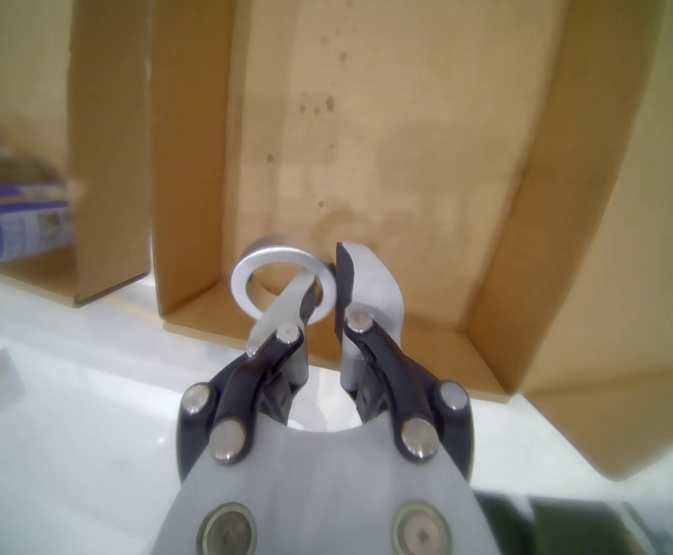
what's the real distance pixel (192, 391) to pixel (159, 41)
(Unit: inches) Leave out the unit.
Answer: 6.0
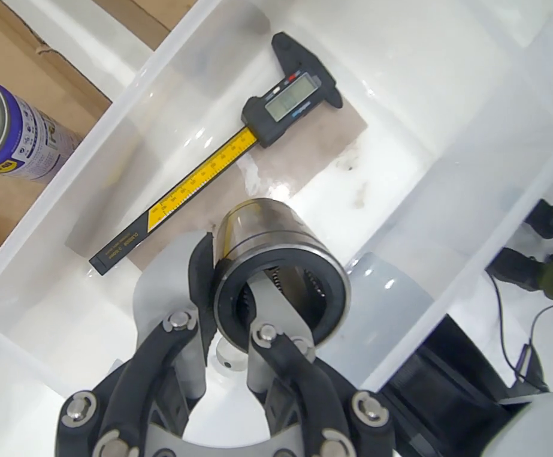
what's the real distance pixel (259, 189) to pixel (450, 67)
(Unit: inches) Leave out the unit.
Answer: 7.8
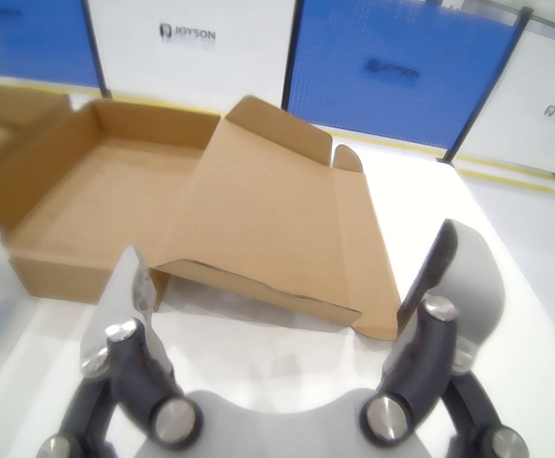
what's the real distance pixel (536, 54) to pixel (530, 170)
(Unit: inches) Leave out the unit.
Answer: 43.5
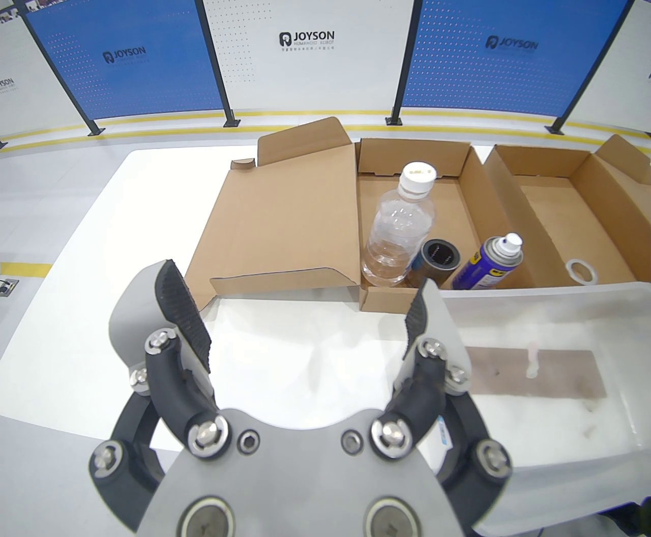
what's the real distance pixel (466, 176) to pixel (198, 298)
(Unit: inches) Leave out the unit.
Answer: 20.6
